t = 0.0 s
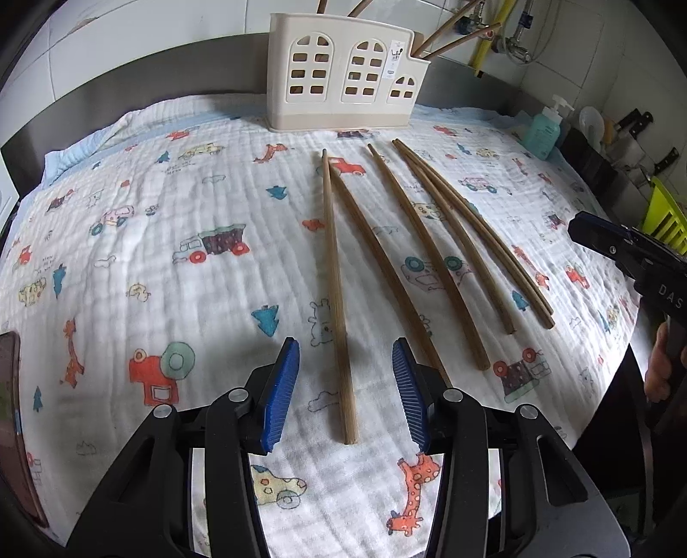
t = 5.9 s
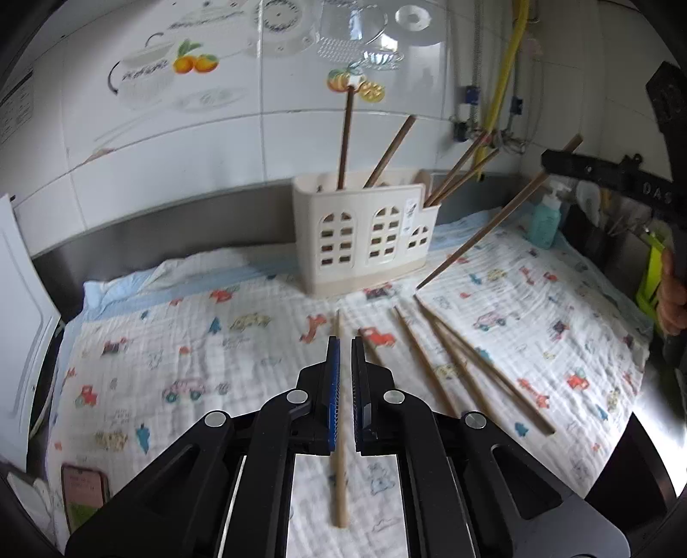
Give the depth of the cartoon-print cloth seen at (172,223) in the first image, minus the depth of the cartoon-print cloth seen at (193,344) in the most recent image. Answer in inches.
-4.0 inches
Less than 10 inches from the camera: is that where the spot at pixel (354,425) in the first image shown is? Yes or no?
Yes
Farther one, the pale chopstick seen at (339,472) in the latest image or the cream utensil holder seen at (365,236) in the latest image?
The cream utensil holder
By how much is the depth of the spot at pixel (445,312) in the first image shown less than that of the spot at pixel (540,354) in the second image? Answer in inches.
4.1 inches
